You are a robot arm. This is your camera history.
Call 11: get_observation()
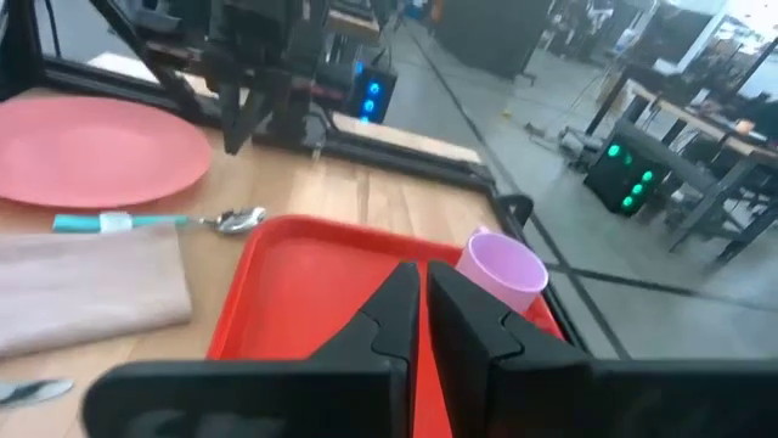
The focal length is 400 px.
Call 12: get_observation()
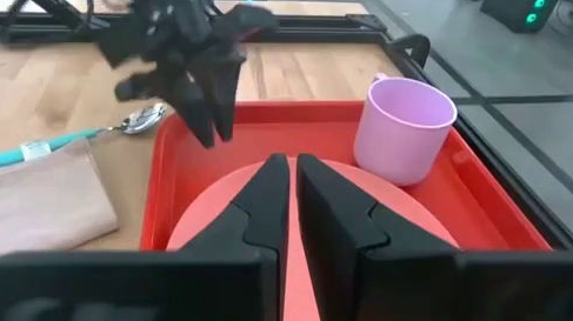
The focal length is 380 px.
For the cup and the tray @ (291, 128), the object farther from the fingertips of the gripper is the tray.
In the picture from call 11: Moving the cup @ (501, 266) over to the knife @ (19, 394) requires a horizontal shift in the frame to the left.
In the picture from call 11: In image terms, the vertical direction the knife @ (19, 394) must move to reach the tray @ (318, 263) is up.
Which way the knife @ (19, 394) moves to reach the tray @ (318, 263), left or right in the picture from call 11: right.
